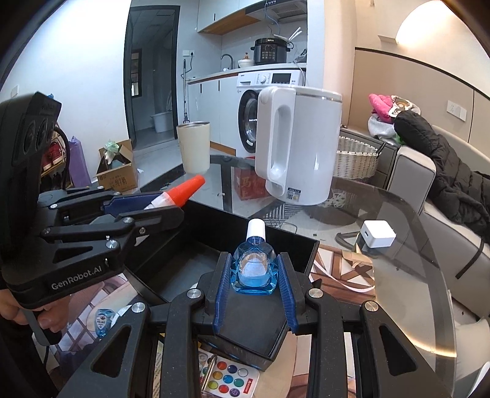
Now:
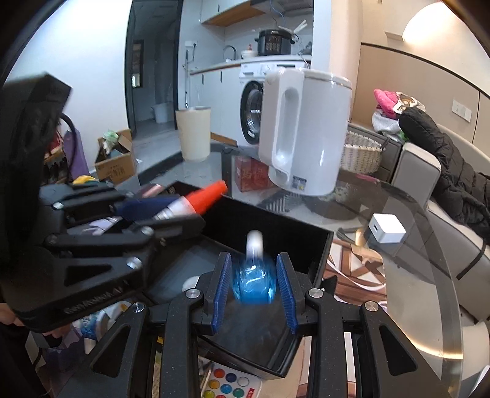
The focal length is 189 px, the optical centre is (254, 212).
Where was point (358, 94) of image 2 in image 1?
[354, 99]
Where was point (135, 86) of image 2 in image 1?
[134, 95]
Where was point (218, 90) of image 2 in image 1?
[216, 99]
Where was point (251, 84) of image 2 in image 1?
[248, 93]
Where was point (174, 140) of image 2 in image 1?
[174, 150]
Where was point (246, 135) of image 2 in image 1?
[244, 144]
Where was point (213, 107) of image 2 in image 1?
[212, 119]
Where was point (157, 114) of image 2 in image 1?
[156, 123]
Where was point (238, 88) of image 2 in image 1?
[236, 97]
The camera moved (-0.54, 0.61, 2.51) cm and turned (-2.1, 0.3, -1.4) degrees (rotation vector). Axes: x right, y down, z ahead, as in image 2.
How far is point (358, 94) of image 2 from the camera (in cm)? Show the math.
In image 1: (354, 99)
Lens distortion: too large to triangulate
Estimated depth ~ 109.9 cm
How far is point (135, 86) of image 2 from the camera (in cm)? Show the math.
In image 1: (134, 95)
Lens distortion: too large to triangulate
Estimated depth ~ 290.0 cm
